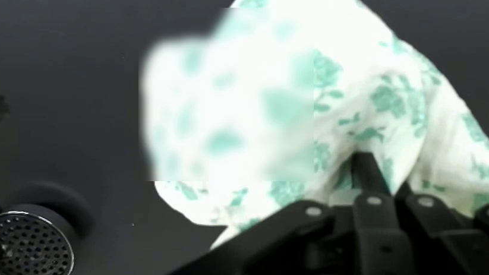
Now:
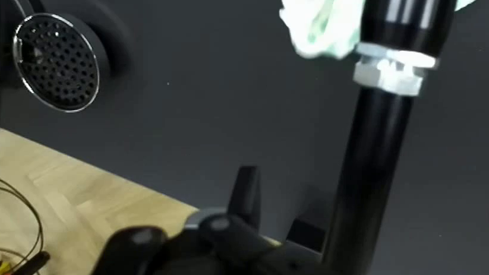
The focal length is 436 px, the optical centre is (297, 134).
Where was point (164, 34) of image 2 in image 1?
[114, 186]
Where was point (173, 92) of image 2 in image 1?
[140, 230]
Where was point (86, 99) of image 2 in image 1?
[65, 269]
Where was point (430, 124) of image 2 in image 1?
hidden
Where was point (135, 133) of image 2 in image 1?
out of view
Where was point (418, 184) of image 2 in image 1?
hidden
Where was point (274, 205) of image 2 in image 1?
out of view
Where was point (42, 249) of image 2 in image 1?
out of view
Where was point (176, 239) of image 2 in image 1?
on the gripper
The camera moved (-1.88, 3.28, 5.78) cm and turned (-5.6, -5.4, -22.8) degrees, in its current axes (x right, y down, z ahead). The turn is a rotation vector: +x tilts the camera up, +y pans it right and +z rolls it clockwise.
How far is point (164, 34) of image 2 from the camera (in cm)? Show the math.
Match in image 1: (114, 186)
Lens distortion: small
Corrected for the turn = (114, 186) rotated by (5.6, 5.4, 22.8) degrees = (162, 79)
Parallax in y = 79 − 34 = 45 px
Pixels from centre = 79 − 134 = -55 px
Depth = (focal length × move down − pixels from centre × move ahead) ÷ parallax = (436 × 3.28 − (-55) × 5.78) ÷ 45 = (1430.08 − (-317.9)) ÷ 45 = 1747.98 ÷ 45 = 38.8 cm
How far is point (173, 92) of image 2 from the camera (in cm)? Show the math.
Match in image 1: (140, 230)
Lens distortion: small
Corrected for the turn = (140, 230) rotated by (5.6, 5.4, 22.8) degrees = (170, 128)
Parallax in y = 128 − 92 = 36 px
Pixels from centre = 128 − 134 = -6 px
Depth = (focal length × move down − pixels from centre × move ahead) ÷ parallax = (436 × 3.28 − (-6) × 5.78) ÷ 36 = (1430.08 − (-34.68)) ÷ 36 = 1464.76 ÷ 36 = 40.7 cm
